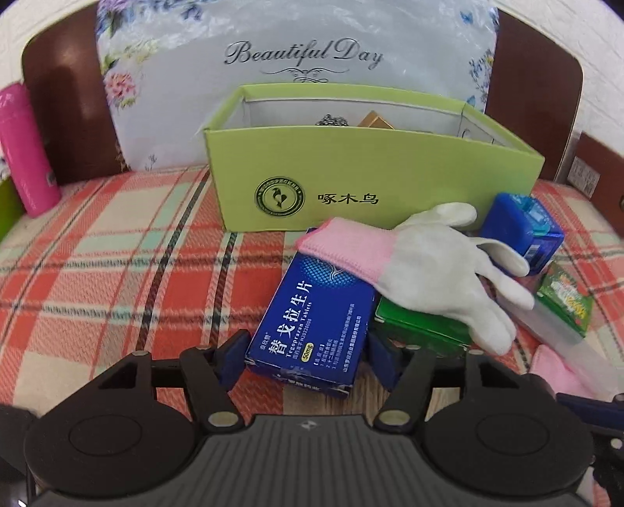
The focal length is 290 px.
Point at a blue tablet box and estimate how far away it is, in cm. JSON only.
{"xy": [308, 340], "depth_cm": 13.9}
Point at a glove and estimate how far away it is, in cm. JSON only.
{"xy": [423, 265], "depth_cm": 16.1}
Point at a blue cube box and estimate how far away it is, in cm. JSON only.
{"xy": [516, 220], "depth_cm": 17.7}
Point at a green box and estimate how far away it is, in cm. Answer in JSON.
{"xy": [284, 173], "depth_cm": 18.6}
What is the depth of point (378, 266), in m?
0.167
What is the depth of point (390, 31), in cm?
22.7
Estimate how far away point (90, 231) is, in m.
0.223
